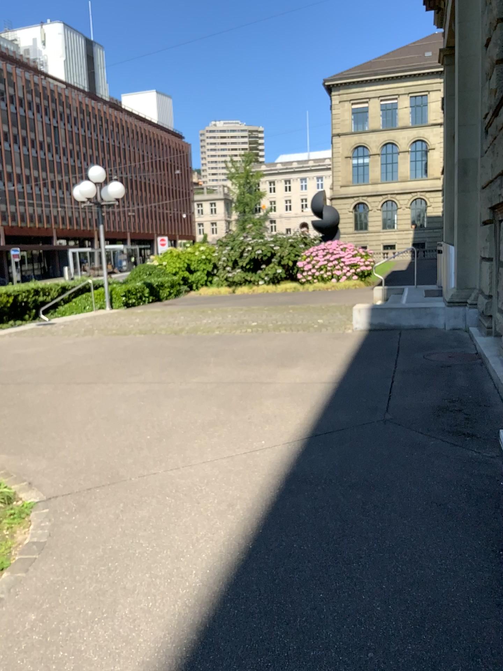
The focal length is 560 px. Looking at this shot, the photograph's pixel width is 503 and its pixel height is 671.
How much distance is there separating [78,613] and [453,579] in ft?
5.41

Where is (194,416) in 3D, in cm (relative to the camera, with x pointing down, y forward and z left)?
(79, 499, 50)

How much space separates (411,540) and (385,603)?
0.54 metres

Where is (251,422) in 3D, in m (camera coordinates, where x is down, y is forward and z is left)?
(0.81, 4.83, -0.01)

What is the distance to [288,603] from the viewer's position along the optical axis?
2408 millimetres

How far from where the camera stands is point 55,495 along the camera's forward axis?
3.53 metres

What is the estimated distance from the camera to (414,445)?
160 inches

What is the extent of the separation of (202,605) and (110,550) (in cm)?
69

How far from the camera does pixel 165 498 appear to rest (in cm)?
347

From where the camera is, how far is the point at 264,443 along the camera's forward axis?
4.33 metres

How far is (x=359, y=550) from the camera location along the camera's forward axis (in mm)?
2777

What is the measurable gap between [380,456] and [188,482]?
4.38 ft

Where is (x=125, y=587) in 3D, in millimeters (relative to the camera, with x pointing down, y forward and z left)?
(1188, 2580, 572)

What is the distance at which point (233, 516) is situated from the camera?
3205 mm

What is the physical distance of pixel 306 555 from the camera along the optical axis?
9.06ft

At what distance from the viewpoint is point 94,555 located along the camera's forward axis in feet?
9.34
